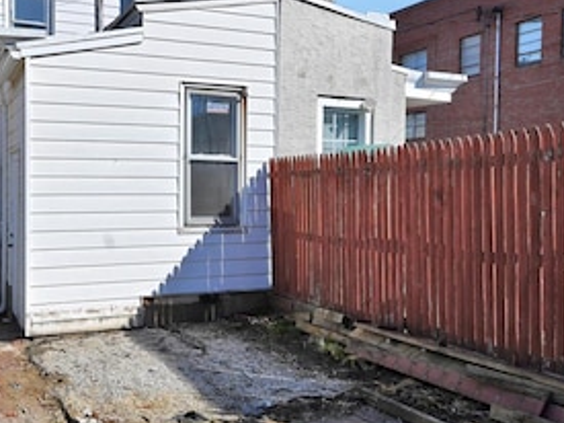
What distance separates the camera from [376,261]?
650 cm

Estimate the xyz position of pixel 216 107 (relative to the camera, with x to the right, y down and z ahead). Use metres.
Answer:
(-0.82, -1.25, 7.71)

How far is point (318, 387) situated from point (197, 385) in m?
1.00

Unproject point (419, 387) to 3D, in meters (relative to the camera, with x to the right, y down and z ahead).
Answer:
(1.08, 1.41, 5.50)

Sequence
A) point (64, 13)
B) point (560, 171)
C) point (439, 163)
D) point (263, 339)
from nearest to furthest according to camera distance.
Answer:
point (560, 171) → point (439, 163) → point (263, 339) → point (64, 13)

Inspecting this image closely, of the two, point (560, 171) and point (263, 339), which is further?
point (263, 339)

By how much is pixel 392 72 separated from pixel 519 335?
16.1ft

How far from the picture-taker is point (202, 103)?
7589 millimetres

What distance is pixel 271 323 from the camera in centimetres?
764

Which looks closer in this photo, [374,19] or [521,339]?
[521,339]

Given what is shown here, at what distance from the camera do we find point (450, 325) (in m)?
5.70

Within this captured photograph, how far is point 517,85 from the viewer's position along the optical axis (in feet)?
72.6

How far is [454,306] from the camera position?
567 cm

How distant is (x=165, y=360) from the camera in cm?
610

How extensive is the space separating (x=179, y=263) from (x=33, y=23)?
820 cm

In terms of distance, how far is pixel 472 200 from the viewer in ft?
18.1

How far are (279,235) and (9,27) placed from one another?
8.23 metres

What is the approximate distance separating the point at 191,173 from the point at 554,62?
664 inches

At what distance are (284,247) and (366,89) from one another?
246 cm

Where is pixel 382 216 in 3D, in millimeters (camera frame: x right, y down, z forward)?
(932, 40, 6445)

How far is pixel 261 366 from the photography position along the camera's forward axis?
6038 millimetres

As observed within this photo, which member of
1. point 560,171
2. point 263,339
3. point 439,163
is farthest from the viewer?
point 263,339

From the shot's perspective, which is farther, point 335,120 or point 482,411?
point 335,120
